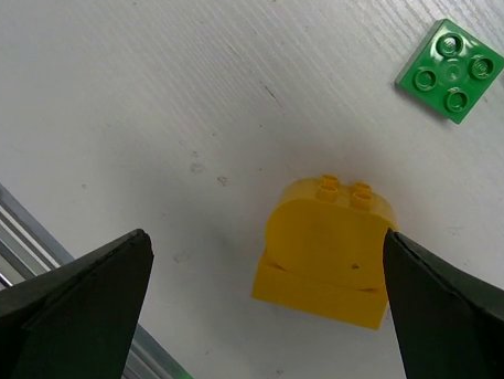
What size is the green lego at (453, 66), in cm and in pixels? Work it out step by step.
True size ≈ 3.1 cm
Opposite edges: (428, 104), (474, 37)
Size in pixels = √((474 − 428)² + (104 − 37)²) = 81 px
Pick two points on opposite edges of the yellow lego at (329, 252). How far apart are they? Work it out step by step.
True size ≈ 6.3 cm
Opposite edges: (315, 313), (345, 186)
Size in pixels = √((345 − 315)² + (313 − 186)²) = 130 px
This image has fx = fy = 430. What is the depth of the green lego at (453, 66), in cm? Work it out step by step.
Depth = focal length × true size ÷ size in pixels = 430 × 3.1 ÷ 81 = 16.5 cm
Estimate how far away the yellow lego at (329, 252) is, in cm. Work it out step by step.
Depth = focal length × true size ÷ size in pixels = 430 × 6.3 ÷ 130 = 20.8 cm
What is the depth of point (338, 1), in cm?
19.3
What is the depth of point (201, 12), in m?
0.203
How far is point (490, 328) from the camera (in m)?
0.074
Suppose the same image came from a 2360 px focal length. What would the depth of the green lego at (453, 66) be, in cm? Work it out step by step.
Depth = focal length × true size ÷ size in pixels = 2360 × 3.1 ÷ 81 = 90.3 cm
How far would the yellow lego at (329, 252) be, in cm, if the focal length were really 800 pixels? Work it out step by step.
Depth = focal length × true size ÷ size in pixels = 800 × 6.3 ÷ 130 = 38.8 cm
